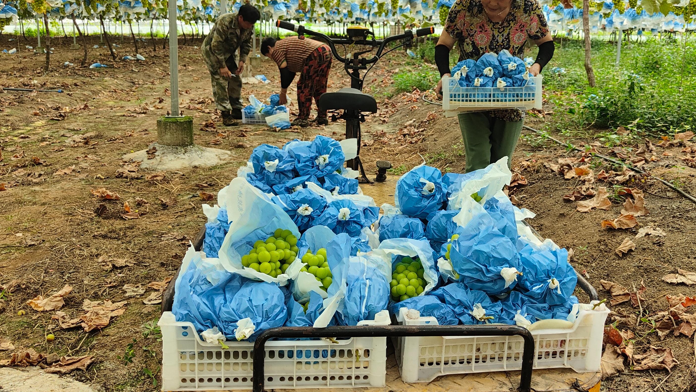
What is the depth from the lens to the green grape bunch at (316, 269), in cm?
205.1
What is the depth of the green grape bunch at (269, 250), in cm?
206.2
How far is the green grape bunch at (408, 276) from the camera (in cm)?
215.8
